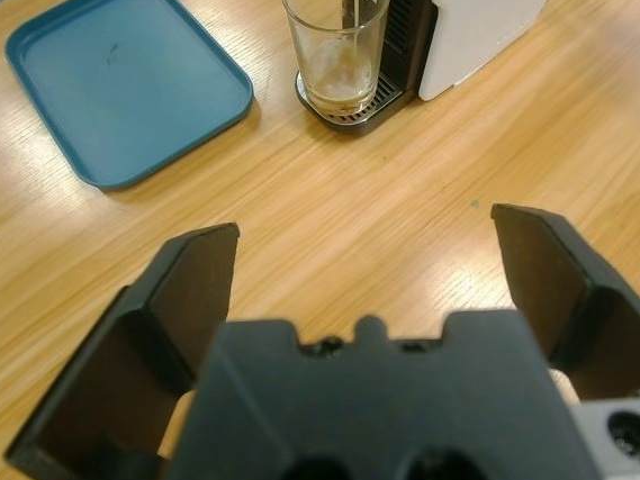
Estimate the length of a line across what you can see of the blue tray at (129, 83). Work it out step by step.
True size ≈ 17.2 cm
Edges: (46, 123), (203, 28)
Size in the image = sqrt((203 - 46)^2 + (123 - 28)^2) = 184 px
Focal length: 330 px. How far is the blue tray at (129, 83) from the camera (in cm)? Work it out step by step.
Distance = focal length * true size / size in the image = 330 * 17.2 / 184 = 30.8 cm
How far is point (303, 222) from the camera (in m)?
0.286
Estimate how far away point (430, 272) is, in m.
0.278
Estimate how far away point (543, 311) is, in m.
0.088
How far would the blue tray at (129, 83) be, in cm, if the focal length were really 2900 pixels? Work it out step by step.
Distance = focal length * true size / size in the image = 2900 * 17.2 / 184 = 271.1 cm
